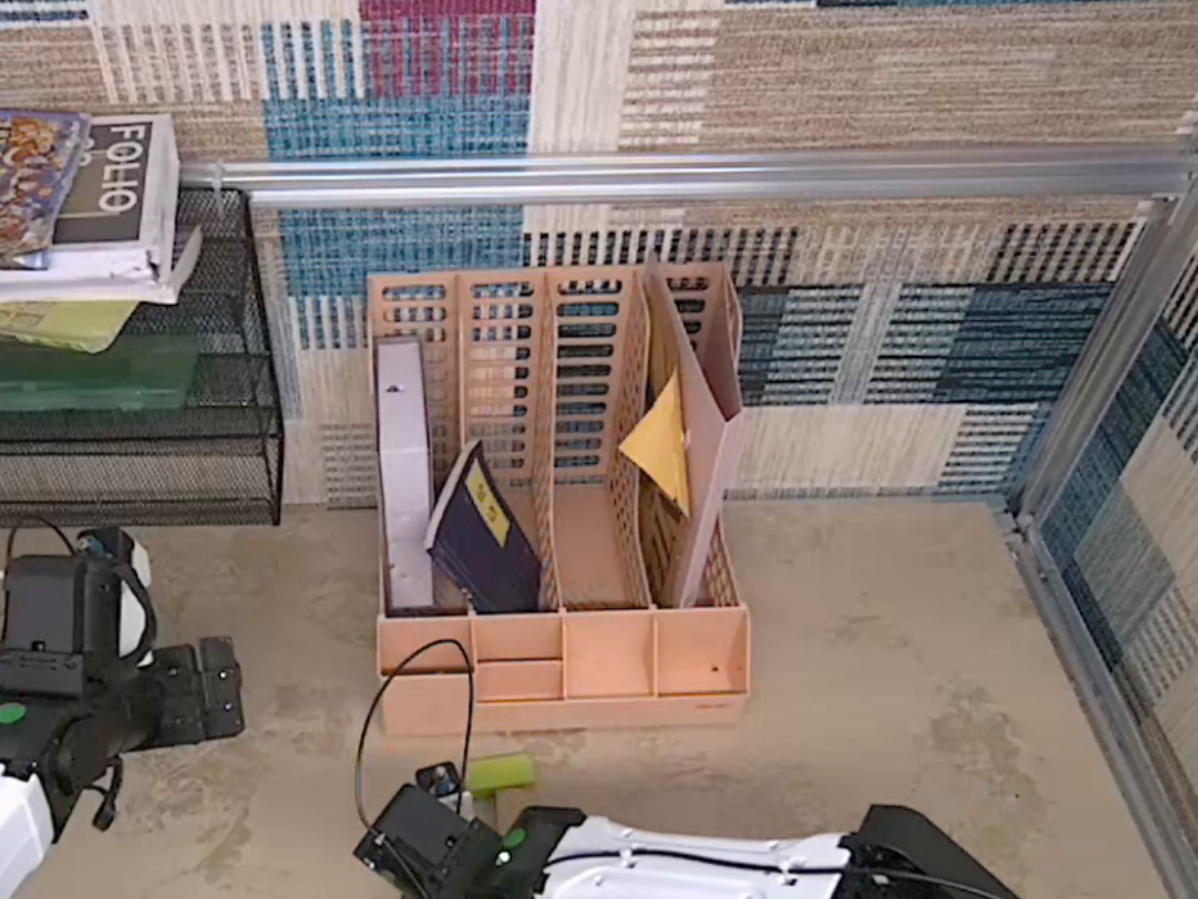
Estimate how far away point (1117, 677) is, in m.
1.137
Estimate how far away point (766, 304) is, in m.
1.092
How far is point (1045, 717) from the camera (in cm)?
107.4
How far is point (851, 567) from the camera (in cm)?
121.5
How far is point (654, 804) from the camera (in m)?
1.026
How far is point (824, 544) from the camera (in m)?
1.206
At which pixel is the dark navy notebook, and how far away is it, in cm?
(477, 533), 106.6 cm
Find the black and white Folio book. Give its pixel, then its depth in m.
(123, 239), 0.814 m
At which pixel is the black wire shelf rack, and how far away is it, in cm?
(215, 463), 121.9 cm
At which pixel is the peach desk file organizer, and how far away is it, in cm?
(529, 481), 123.8 cm
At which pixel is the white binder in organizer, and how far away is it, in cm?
(402, 360), 106.5 cm
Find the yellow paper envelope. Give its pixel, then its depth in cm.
(654, 443), 92.5 cm
